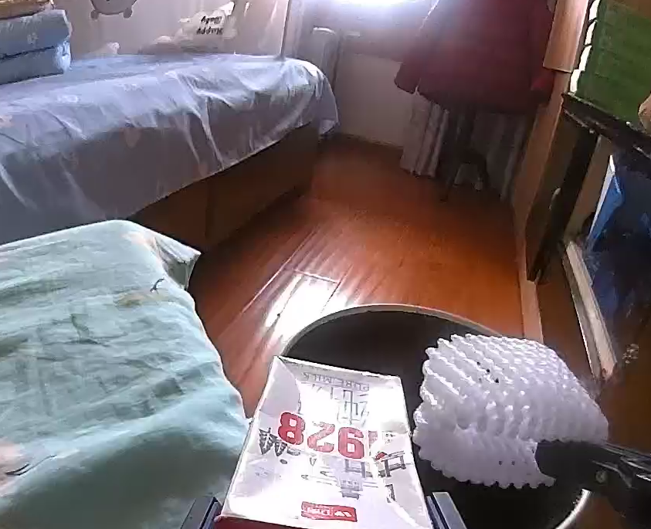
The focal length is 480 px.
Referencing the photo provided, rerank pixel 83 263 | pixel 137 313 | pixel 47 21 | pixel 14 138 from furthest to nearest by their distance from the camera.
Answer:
pixel 47 21
pixel 14 138
pixel 83 263
pixel 137 313

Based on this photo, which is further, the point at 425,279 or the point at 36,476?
the point at 425,279

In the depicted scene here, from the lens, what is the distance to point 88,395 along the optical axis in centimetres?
20.2

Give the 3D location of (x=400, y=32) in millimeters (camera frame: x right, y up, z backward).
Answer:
(371, 1226, -2243)

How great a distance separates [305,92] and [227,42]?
0.524 meters

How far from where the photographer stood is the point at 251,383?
2.990 feet

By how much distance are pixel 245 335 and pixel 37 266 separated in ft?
2.500

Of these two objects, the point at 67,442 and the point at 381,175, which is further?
the point at 381,175

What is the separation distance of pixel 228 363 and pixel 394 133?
1862 millimetres

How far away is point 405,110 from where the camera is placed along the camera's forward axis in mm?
2399

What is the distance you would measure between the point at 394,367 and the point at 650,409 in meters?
0.310

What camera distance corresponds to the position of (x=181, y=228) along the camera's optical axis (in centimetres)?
103.3

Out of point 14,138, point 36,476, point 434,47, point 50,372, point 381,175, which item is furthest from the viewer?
point 381,175

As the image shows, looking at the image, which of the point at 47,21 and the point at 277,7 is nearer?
the point at 47,21

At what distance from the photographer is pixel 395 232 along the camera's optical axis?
1657 mm

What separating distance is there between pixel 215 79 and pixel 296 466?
112.7 cm

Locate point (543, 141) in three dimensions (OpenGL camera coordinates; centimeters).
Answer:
(79.3, 49.8, -161.9)

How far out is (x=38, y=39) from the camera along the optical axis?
129.8cm

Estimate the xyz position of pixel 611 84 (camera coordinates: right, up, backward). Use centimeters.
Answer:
(82.1, 59.1, -116.6)

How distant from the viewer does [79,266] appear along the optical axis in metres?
0.301

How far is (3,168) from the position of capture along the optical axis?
1.699 ft

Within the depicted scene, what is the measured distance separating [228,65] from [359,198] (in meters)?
0.825

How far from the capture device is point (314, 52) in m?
2.008
